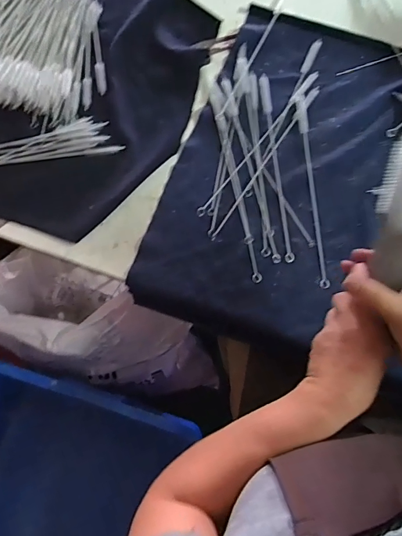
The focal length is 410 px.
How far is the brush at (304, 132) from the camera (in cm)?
57.9
